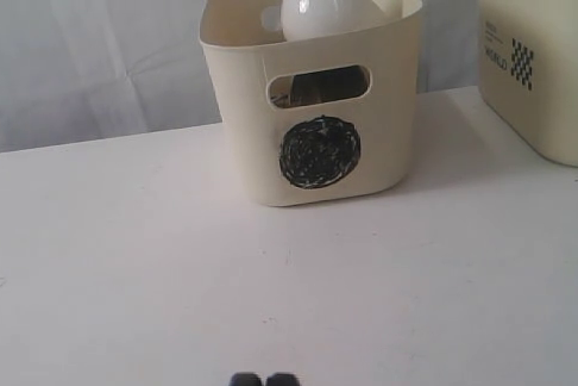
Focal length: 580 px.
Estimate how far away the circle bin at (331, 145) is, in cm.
46.8
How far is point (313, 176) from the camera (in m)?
0.486
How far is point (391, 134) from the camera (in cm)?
47.3
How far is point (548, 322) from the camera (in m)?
0.357
